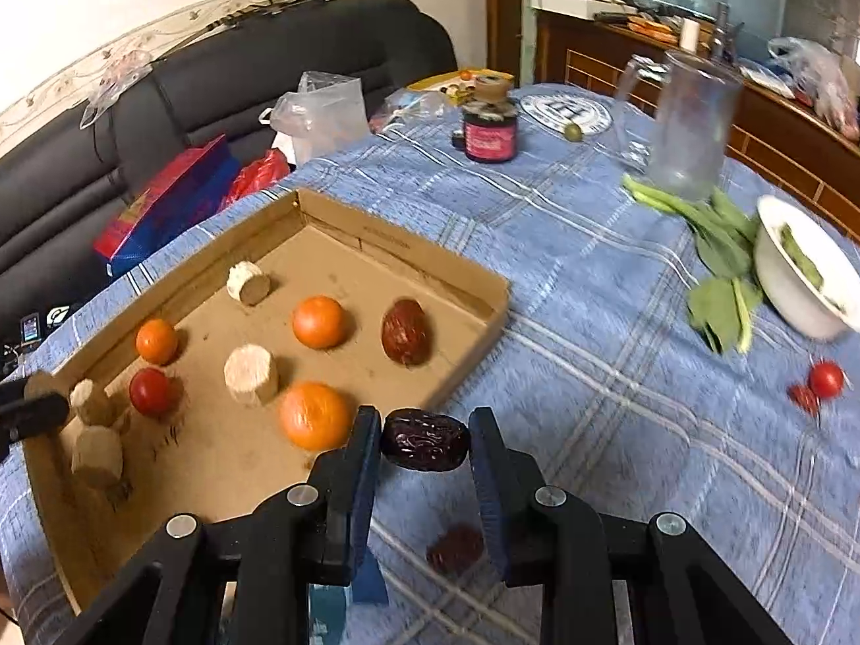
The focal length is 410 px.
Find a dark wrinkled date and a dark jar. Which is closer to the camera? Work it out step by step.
Dark wrinkled date: at (425, 442), depth ≈ 11.3 cm
Dark jar: at (489, 132), depth ≈ 36.8 cm
Depths: 11.3 < 36.8
Answer: dark wrinkled date
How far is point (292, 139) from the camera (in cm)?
73.0
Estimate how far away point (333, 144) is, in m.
0.731
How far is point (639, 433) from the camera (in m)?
0.197
